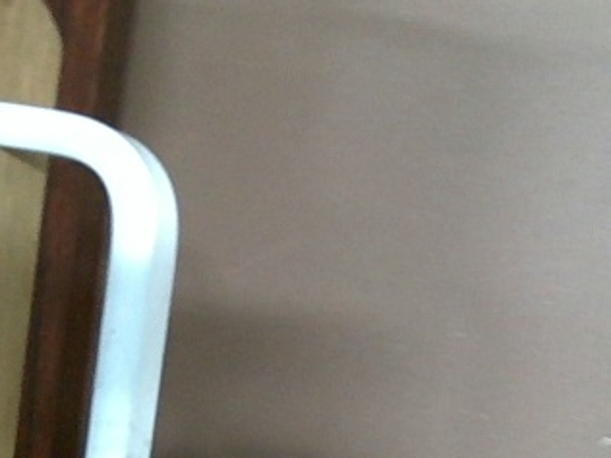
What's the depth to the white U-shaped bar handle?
I'd estimate 0.127 m.
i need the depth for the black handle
I'd need a view that shows the black handle, and this one doesn't.
